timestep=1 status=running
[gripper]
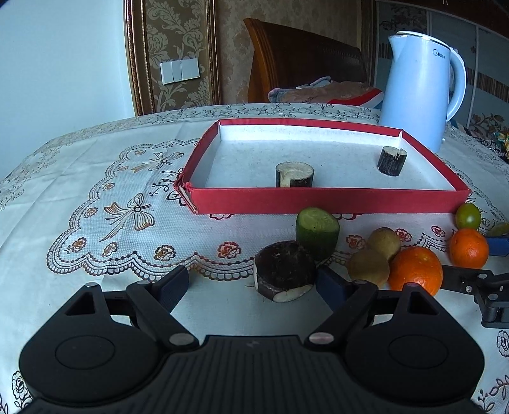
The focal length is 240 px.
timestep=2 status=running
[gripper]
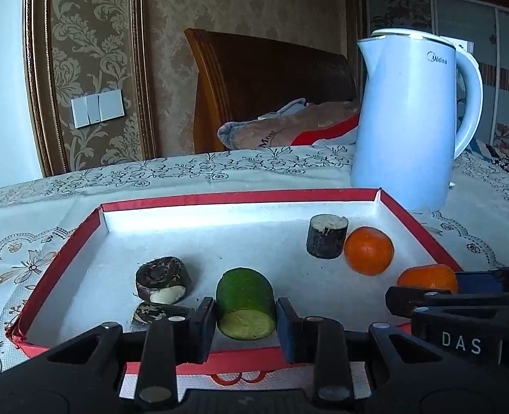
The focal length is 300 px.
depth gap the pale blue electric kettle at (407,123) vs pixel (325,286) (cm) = 9.9
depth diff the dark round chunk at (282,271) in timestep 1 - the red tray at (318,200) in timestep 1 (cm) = -5.8
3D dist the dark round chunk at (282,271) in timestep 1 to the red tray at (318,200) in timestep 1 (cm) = 8.3
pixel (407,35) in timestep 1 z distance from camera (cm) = 27.0
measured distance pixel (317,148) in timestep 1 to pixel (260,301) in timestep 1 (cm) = 25.3
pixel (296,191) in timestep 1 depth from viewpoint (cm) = 19.1
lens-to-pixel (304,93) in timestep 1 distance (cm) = 103.7
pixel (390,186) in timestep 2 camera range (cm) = 35.9
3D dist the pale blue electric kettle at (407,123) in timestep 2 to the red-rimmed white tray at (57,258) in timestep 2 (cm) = 39.5
